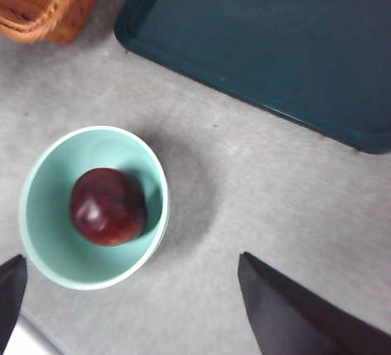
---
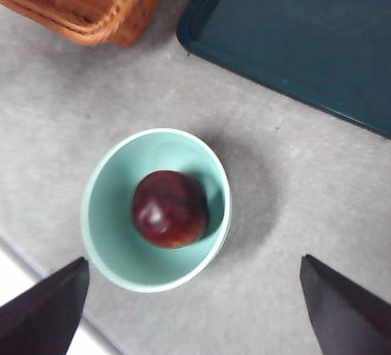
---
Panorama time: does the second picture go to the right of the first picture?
No
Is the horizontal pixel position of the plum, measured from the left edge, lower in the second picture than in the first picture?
No
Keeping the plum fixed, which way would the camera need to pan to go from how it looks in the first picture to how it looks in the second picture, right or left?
Left
